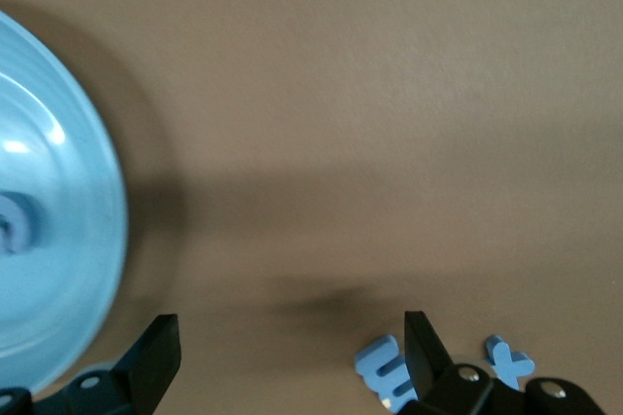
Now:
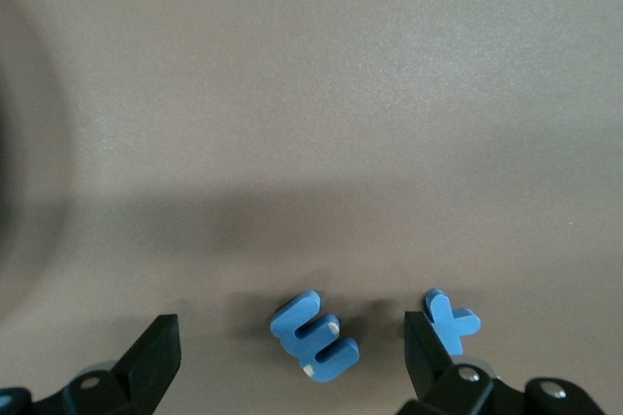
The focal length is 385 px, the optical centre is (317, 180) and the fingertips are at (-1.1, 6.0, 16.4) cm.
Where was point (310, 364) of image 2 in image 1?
[388, 398]
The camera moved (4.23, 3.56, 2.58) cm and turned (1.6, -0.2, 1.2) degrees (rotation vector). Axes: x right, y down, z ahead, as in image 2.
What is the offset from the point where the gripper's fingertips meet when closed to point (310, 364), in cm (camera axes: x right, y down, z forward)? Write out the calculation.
Same point in image 1: (388, 398)
Lens distortion: small
With the camera's turn undone = (388, 398) rotated by (-1.6, 0.2, -1.2) degrees = (395, 411)
Parallax in x = 395 - 310 = 85 px
Pixels from centre = 395 - 317 = 78 px
Depth = (focal length * move right - pixels from centre * move ahead) / parallax = (385 * 4.23 - 78 * 2.58) / 85 = (1628.55 - 201.24) / 85 = 1427.31 / 85 = 16.8 cm
Right of the camera = (x - centre x) * depth / focal length = (310 - 317) * 16.8 / 385 = -0.3 cm
Down from the camera = (y - centre y) * depth / focal length = (364 - 180) * 16.8 / 385 = 8.0 cm
Offset = (right, down, depth) - fingertips = (-0.3, 8.0, 16.8) - (-1.1, 6.0, 16.4) = (0.8, 2.0, 0.4) cm
If I closed now, would that point be between the fingertips? no
